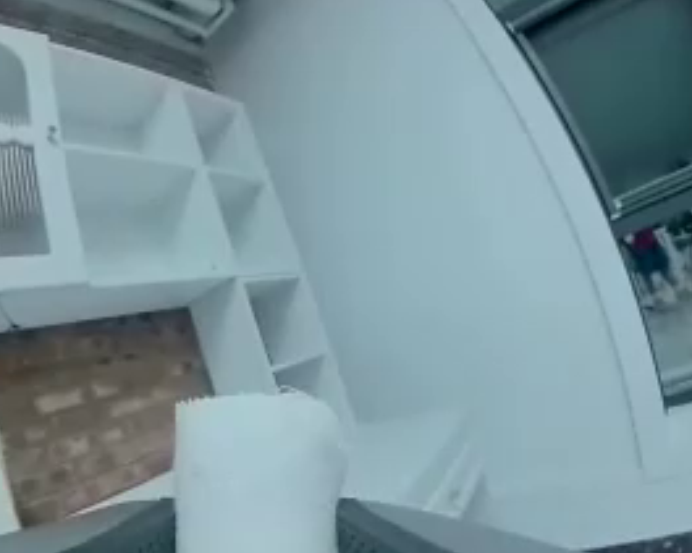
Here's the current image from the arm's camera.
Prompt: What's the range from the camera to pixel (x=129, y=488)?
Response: 78.8 cm

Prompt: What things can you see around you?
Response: I can see a white roll, a white shelf unit, a brick-patterned surface, a pale wall and a window.

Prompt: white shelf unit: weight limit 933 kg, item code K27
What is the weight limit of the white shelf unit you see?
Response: 933 kg

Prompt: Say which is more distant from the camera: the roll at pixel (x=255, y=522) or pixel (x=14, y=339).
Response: Pixel (x=14, y=339)

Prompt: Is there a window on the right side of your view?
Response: Yes, there is.

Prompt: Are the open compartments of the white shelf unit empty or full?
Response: The open compartments that can be seen look empty.

